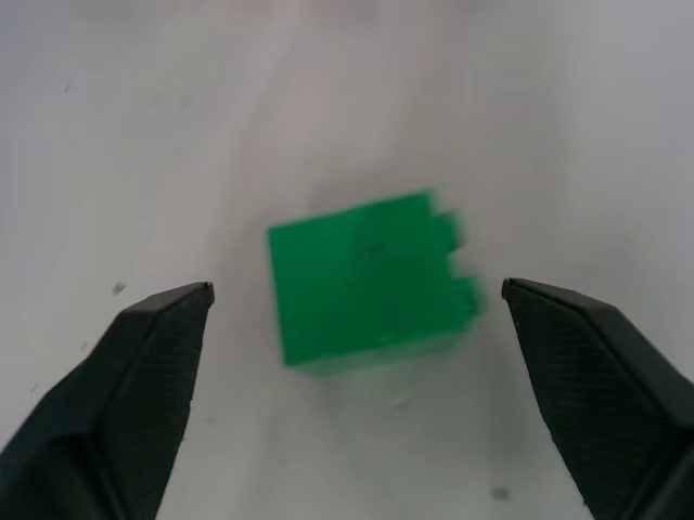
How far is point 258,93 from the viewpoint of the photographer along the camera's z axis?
15.0cm

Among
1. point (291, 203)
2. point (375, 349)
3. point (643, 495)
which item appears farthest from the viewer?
point (291, 203)

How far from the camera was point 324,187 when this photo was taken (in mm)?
133

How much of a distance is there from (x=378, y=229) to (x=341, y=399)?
0.154ft

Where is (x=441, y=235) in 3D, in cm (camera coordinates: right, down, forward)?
(2.2, -0.5, 9.5)

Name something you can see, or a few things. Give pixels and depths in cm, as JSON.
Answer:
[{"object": "green block", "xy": [369, 275], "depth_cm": 9.5}]

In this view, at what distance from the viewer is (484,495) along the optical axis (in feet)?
0.309

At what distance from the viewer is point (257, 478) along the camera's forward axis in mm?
105

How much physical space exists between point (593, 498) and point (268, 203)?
10.7 centimetres

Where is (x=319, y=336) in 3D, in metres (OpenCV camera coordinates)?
(-0.005, 0.017, 0.093)

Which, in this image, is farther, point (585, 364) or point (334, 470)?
point (334, 470)

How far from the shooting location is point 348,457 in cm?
10.7

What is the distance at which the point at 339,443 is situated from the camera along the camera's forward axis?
0.109m

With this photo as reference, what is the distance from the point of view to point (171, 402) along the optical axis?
3.00 inches

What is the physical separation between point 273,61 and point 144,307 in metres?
0.111

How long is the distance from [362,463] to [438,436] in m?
0.020

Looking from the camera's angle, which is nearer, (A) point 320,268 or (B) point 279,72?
(A) point 320,268

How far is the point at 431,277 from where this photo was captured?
0.092 m
